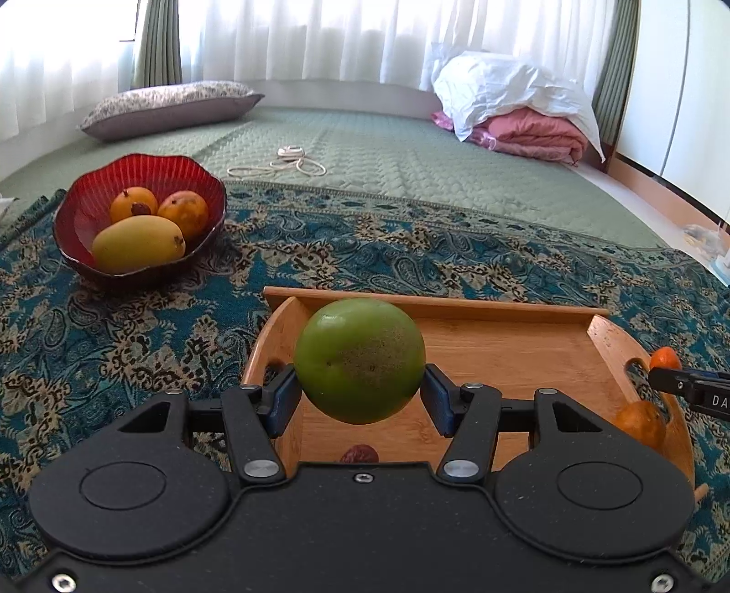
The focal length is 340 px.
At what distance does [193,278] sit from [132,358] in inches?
4.63

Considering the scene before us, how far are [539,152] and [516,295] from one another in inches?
41.87

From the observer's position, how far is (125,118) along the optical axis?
0.824 m

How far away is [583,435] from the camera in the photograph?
0.063m

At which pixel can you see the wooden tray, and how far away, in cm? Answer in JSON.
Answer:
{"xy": [511, 347], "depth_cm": 29.1}

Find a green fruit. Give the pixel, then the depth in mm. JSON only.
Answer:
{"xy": [359, 361], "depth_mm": 124}

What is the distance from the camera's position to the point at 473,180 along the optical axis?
76.0 centimetres

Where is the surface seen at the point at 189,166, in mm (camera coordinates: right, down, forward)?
(-235, -164, 397)

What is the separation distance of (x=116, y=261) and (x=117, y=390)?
0.141 meters

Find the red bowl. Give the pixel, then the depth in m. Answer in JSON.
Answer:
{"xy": [91, 214], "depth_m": 0.305}

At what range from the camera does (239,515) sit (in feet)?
0.151

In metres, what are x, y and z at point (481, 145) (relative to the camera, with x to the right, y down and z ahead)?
(0.447, -0.540, 1.163)

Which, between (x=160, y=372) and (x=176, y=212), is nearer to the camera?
(x=160, y=372)

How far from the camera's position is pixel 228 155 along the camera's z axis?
71.1 cm

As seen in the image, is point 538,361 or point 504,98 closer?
point 538,361

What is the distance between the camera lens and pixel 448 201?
23.49 inches

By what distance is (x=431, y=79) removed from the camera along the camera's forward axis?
1.293 m

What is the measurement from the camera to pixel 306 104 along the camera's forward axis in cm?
140.2

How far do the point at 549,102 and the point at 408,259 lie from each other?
1201mm

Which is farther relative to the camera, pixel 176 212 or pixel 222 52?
pixel 222 52
